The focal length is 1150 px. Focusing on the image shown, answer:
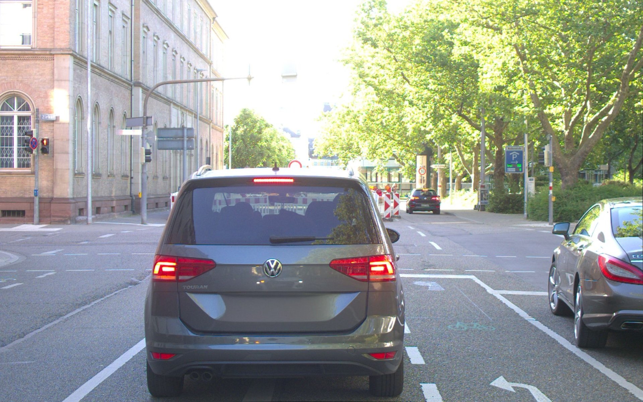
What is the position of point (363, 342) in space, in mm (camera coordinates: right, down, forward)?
(277, 909, 7232)

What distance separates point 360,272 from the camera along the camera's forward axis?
289 inches

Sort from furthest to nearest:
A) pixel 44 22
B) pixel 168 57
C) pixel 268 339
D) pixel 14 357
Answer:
1. pixel 168 57
2. pixel 44 22
3. pixel 14 357
4. pixel 268 339

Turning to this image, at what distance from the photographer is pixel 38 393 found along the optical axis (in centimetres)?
841

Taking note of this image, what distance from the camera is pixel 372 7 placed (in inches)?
2593

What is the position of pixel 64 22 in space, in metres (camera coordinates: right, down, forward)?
(-8.86, -6.02, 39.87)

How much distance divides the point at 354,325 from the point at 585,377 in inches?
104

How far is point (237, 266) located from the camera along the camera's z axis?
23.9 feet

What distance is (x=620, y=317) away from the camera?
384 inches

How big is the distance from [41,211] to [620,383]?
109 ft

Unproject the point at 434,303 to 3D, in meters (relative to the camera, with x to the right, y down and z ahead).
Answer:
(1.47, 1.35, 14.72)

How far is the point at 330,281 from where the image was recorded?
7278 mm

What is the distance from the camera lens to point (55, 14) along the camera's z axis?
39.9 metres

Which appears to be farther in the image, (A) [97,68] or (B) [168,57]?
(B) [168,57]

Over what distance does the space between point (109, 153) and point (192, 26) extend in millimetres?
23792

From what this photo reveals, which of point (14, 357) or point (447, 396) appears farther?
point (14, 357)

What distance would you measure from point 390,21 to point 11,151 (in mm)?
30341

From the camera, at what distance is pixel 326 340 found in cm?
731

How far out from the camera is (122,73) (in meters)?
47.1

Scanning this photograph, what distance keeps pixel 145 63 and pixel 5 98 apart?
13.0 meters

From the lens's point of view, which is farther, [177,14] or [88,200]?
[177,14]

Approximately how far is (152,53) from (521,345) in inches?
1716

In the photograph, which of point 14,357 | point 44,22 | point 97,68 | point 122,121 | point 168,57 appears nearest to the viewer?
point 14,357
